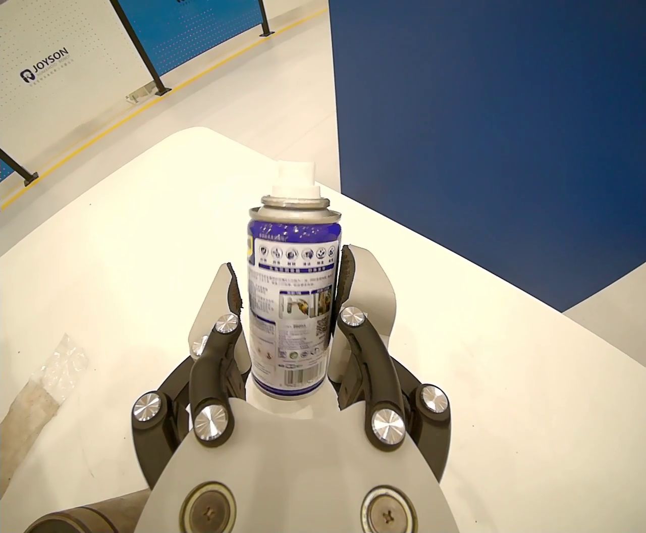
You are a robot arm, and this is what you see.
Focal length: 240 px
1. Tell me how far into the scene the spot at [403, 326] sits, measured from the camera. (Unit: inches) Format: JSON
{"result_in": 6.4}
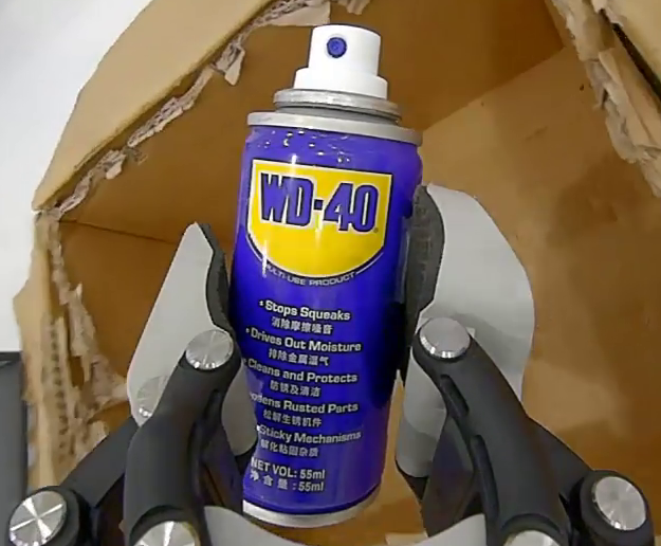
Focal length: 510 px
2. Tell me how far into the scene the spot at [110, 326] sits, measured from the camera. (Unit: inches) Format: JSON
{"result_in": 11.9}
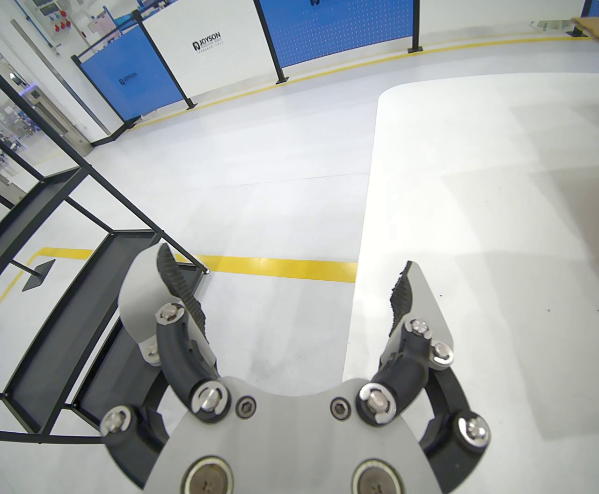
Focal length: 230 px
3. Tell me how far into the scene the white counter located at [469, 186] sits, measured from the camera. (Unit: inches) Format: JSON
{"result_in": 10.9}
